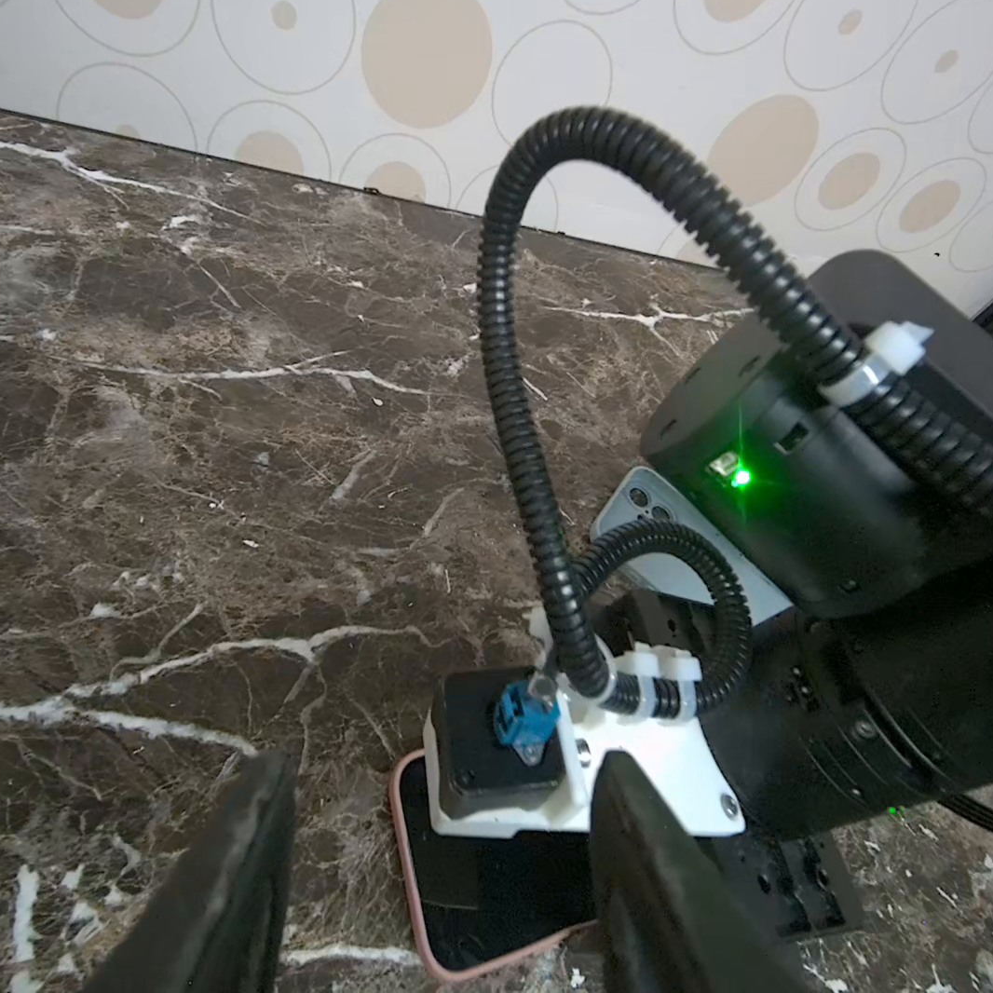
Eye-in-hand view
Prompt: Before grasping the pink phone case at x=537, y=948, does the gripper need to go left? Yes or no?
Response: No

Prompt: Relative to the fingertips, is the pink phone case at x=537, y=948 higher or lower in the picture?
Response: Lower

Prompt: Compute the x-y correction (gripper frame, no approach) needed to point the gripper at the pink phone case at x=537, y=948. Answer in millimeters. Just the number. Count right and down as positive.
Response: 40, 189

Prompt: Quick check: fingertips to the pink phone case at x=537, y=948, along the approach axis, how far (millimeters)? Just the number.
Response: 72

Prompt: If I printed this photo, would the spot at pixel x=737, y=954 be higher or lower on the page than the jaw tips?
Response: Lower

